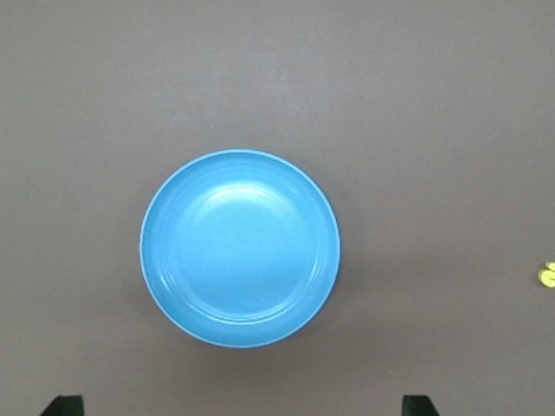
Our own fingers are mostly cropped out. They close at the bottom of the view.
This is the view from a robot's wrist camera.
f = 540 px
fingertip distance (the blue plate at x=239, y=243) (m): 0.386
